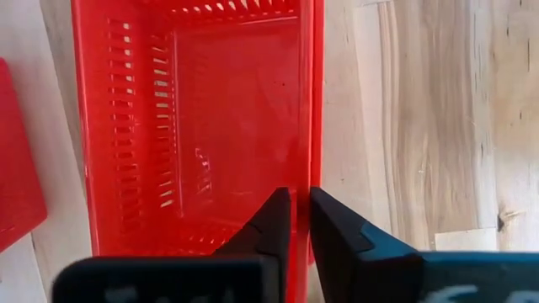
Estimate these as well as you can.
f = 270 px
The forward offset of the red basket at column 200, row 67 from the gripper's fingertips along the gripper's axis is 102 millimeters.
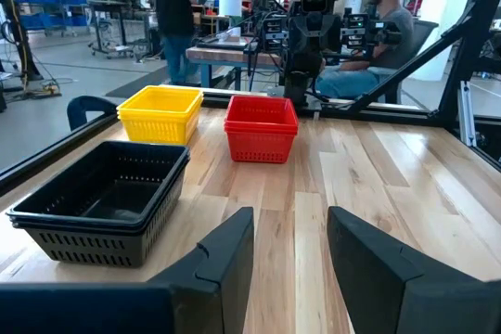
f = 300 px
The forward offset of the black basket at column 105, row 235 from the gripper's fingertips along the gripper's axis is 115 millimeters.
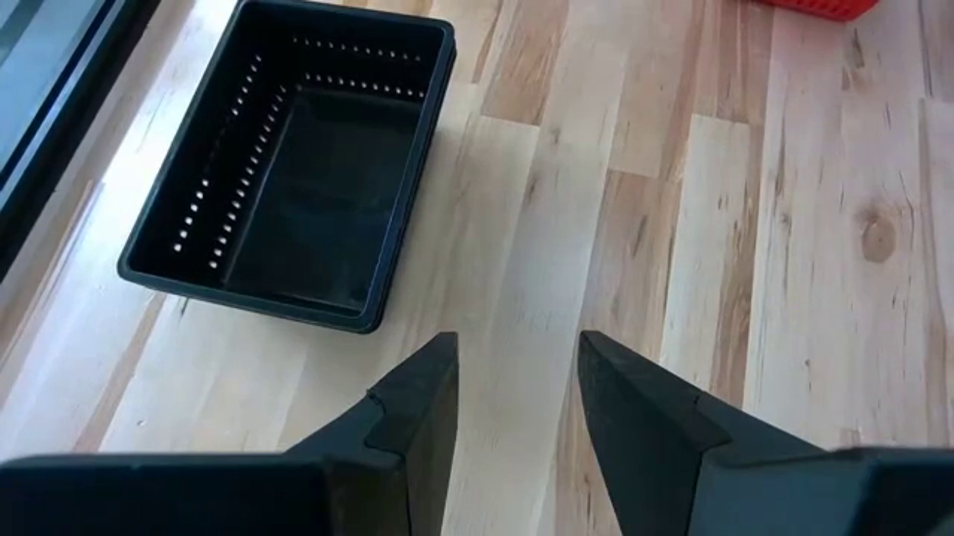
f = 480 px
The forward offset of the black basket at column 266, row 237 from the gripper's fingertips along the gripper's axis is 163 millimeters.
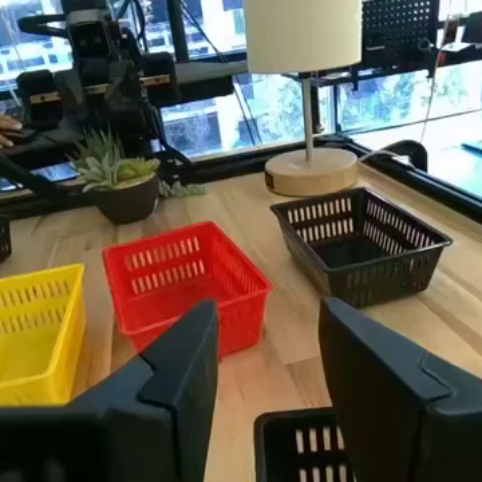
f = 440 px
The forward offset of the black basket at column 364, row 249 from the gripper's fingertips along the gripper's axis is 340 millimeters.
